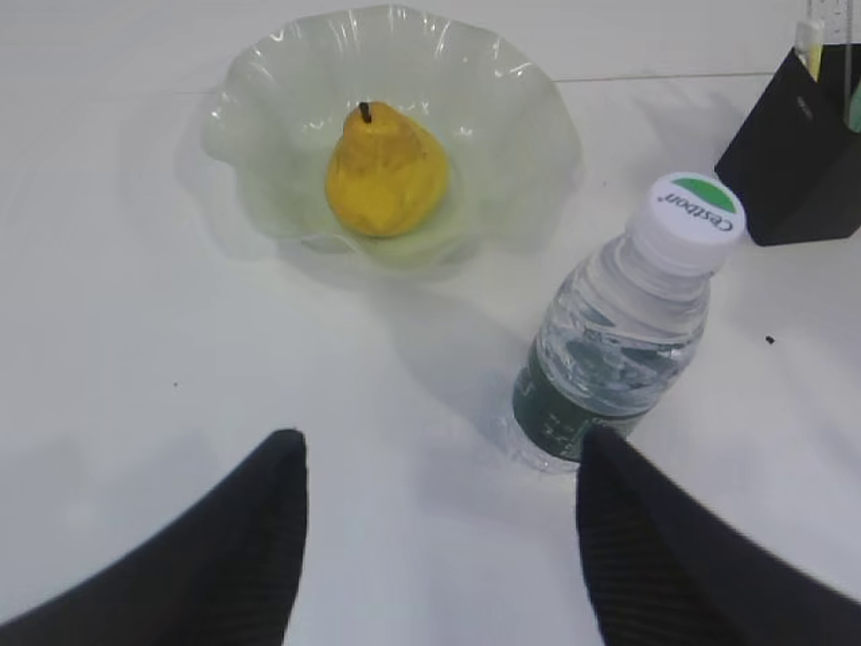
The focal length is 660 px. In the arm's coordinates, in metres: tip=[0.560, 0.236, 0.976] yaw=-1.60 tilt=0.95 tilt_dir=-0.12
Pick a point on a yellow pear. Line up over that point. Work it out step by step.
Yellow pear: at (388, 172)
Where the gripper would land: (376, 635)
Offset right in the picture ~ -0.009 m
Offset up in the picture ~ 0.219 m
Picture right, in the arm's axes = (cos(yaw), sin(yaw)) = (cos(-1.60), sin(-1.60)) = (-0.029, -1.000)
Picture up, in the arm's axes = (-sin(yaw), cos(yaw)) = (1.000, -0.029)
Move = offset right * picture right + offset up * picture up = -0.009 * (-0.029, -1.000) + 0.219 * (1.000, -0.029) = (0.219, 0.003) m
New position = tip + move = (0.560, 0.236) + (0.219, 0.003) = (0.779, 0.239) m
Distance to move = sqrt(0.219**2 + 0.003**2) = 0.219 m
Already lined up (within 0.02 m)? 0.219 >= 0.02, so no
